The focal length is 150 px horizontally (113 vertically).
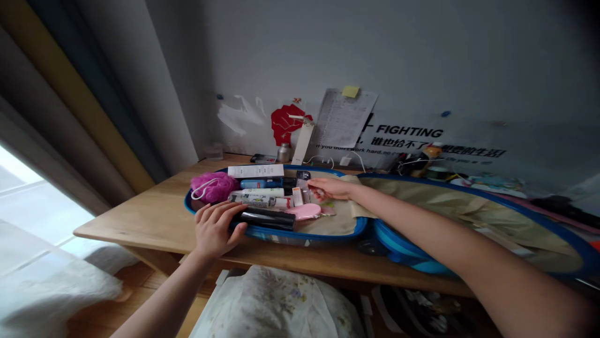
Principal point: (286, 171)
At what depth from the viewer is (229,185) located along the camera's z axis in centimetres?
38.4

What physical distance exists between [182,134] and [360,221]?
29.02 inches

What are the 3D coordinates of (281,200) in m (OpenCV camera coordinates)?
(-0.013, 0.095, 0.369)

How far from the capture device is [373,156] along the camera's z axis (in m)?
0.771

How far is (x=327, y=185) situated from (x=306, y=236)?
6.03 inches

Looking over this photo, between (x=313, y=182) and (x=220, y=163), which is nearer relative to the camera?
(x=313, y=182)

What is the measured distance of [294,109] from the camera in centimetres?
65.0

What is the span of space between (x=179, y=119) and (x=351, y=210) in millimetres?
710

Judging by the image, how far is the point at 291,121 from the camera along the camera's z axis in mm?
688

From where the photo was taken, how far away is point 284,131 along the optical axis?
2.375ft

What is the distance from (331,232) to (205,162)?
0.708 metres

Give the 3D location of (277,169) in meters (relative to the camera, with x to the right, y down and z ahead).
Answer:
(-0.029, -0.012, 0.452)

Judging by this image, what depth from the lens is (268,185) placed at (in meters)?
0.428

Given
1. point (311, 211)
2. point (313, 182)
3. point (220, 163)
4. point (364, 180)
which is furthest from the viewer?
point (220, 163)

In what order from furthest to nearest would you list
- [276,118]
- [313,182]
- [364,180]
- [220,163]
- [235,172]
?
[220,163] > [276,118] > [364,180] > [235,172] > [313,182]

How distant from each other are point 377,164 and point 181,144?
951 millimetres

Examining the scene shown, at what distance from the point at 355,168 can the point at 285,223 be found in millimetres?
724

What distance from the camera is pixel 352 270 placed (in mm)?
292

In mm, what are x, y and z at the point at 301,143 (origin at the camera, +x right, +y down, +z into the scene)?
(74, -178, 712)

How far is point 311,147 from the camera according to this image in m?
0.736

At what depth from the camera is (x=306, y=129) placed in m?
0.674

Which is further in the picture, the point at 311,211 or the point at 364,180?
the point at 364,180

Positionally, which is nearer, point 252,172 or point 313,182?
point 313,182
